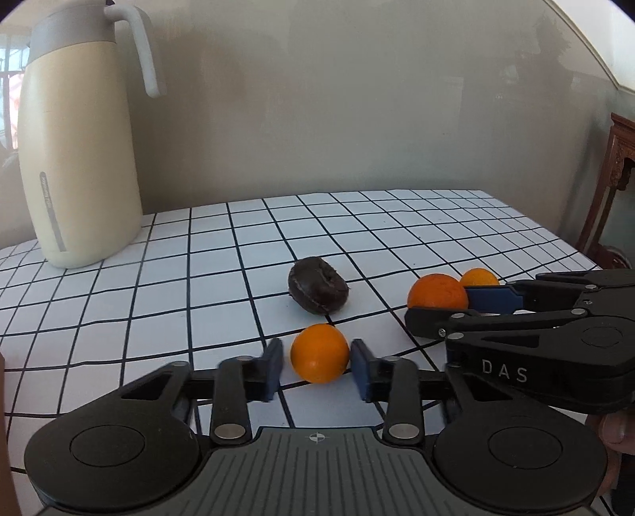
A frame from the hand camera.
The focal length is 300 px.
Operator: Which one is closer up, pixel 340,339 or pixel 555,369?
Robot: Pixel 555,369.
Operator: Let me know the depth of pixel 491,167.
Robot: About 51.8 centimeters.
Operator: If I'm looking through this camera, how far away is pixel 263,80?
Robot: About 31.6 centimeters.
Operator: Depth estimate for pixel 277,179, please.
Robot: About 39.8 centimeters.
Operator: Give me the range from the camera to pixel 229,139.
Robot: About 34.5 centimeters.
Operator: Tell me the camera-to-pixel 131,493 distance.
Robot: About 3.5 centimeters.
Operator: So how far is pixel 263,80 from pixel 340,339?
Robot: About 33.7 centimeters.
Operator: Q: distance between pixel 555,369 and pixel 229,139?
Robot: About 39.2 centimeters.
